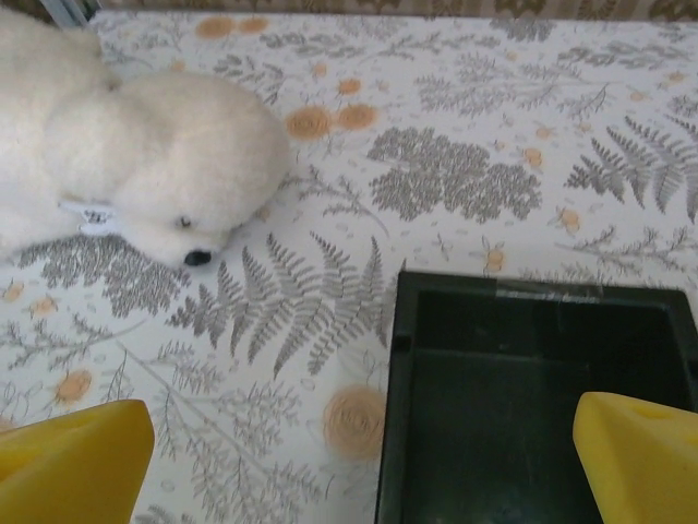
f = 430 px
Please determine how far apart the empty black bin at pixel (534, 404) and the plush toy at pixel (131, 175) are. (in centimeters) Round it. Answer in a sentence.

The estimated distance from the plush toy at pixel (131, 175) to the empty black bin at pixel (534, 404) is 24 cm.

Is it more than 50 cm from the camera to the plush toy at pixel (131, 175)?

No.

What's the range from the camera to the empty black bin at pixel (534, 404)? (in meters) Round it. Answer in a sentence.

The range from the camera to the empty black bin at pixel (534, 404) is 0.23 m.

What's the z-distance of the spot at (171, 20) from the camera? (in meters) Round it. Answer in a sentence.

The distance between the lens and the spot at (171, 20) is 0.45 m.

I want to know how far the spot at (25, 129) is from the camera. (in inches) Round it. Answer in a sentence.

The spot at (25, 129) has a depth from the camera of 9 in.

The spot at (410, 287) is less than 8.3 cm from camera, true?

No.

